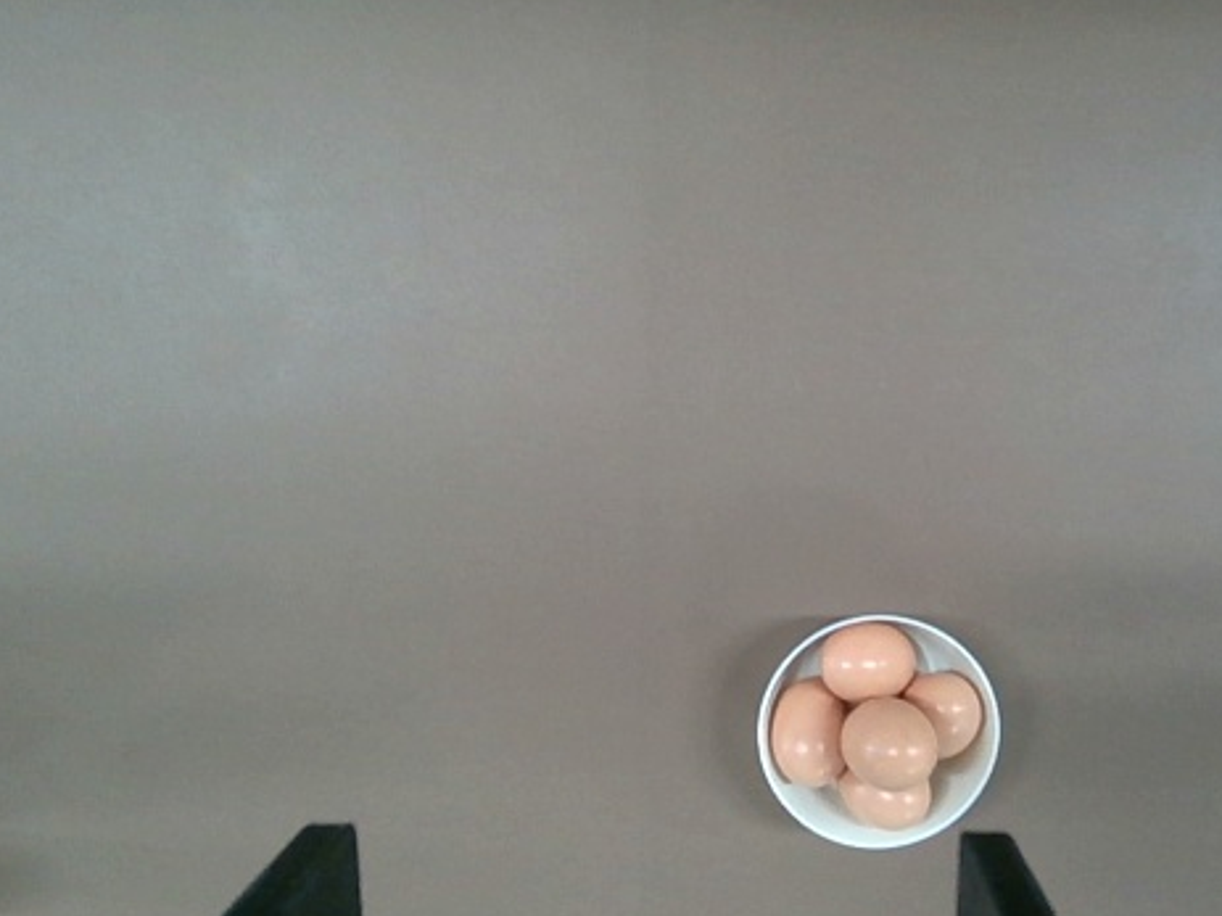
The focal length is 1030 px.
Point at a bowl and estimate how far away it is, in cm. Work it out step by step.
Location: (959, 780)
Endpoints: (758, 732), (998, 732)
Apparent size = 998 - 758 = 240 px
True size ≈ 12.1 cm
Depth = focal length * true size / apparent size = 1030 * 12.1 / 240 = 51.9 cm
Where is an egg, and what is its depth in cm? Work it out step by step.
Location: (808, 716)
Endpoints: (805, 785), (810, 680)
Apparent size = sqrt((810 - 805)^2 + (785 - 680)^2) = 105 px
True size ≈ 5.1 cm
Depth = focal length * true size / apparent size = 1030 * 5.1 / 105 = 50.0 cm
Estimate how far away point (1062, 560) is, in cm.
54.1
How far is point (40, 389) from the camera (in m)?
0.533
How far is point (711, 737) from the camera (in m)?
0.551
